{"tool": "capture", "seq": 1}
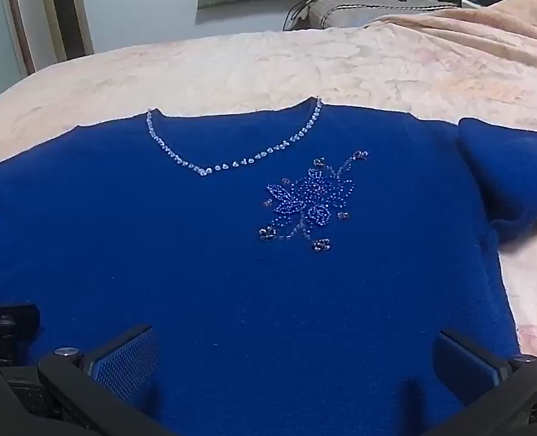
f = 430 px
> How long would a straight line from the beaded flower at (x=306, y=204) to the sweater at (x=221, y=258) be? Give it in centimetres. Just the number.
7.1
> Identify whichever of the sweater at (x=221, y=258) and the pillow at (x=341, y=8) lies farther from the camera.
pillow
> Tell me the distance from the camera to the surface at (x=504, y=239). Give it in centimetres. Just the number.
22.5
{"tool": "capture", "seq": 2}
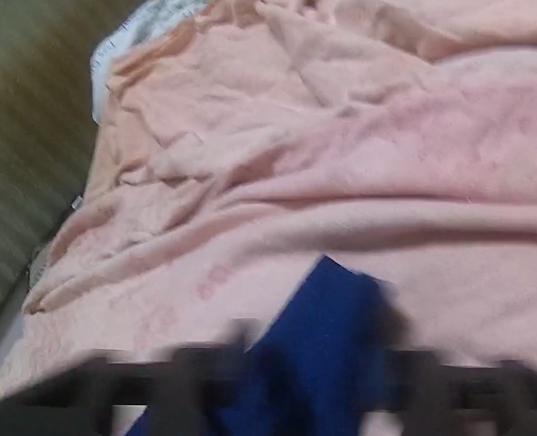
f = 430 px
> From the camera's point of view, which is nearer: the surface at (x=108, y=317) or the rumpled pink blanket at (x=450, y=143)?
rumpled pink blanket at (x=450, y=143)
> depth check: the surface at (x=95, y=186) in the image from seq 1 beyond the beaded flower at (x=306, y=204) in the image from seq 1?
Yes
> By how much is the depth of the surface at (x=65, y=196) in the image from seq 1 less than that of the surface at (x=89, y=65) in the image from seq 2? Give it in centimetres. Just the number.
105.0
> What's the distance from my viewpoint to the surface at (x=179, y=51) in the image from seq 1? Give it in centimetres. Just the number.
70.4
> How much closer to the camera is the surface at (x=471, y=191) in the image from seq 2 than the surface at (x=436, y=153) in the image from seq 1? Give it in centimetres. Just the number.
18.1
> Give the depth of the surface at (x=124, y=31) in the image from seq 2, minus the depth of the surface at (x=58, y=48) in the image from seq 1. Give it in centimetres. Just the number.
-54.6
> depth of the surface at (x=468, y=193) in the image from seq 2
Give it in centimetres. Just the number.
12.8
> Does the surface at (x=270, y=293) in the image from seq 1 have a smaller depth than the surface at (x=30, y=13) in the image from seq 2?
Yes
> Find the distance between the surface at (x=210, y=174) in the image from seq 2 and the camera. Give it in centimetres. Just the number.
28.5
